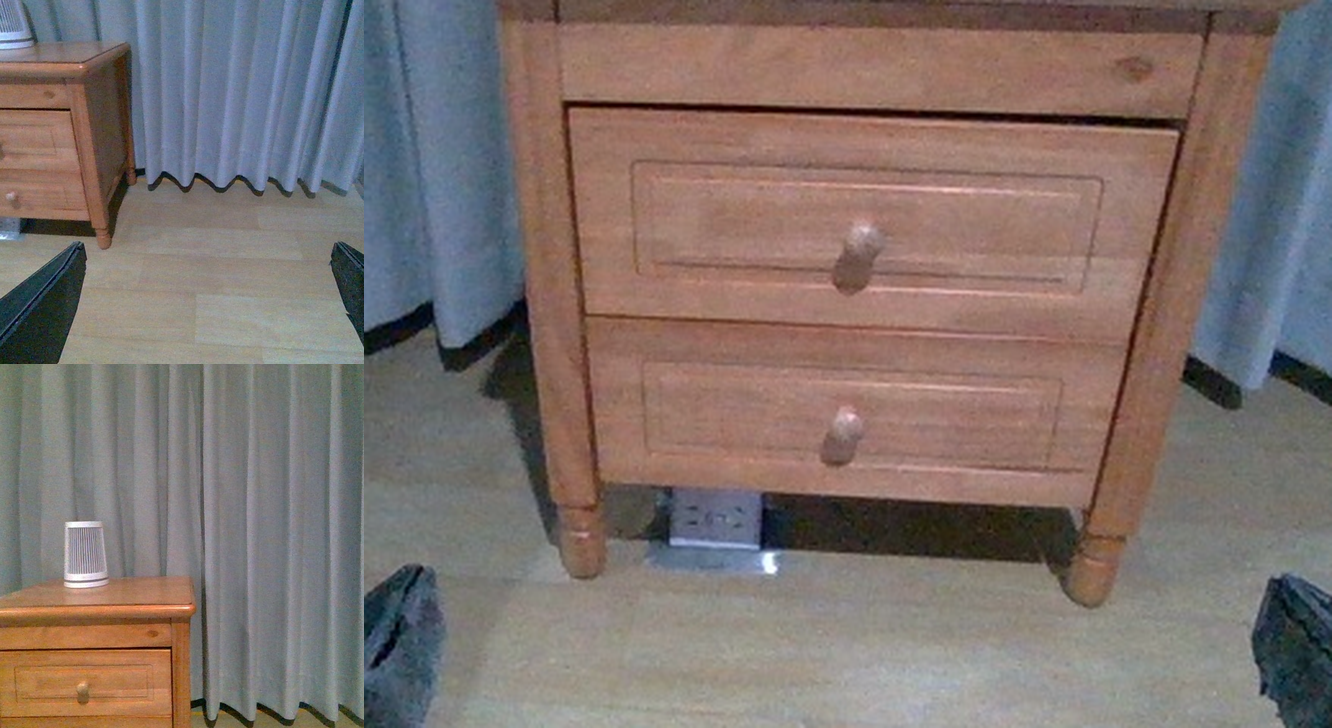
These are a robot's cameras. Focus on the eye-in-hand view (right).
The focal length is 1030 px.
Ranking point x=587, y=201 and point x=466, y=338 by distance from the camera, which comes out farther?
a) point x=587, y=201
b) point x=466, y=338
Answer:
b
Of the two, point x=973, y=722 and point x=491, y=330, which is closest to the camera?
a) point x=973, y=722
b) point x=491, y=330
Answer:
a
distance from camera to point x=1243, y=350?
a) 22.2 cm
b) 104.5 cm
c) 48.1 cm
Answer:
b
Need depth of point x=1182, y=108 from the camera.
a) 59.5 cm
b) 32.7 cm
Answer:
a
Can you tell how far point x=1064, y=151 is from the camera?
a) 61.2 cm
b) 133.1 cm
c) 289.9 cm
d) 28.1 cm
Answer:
a
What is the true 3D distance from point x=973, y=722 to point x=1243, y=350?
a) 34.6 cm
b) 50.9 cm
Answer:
b
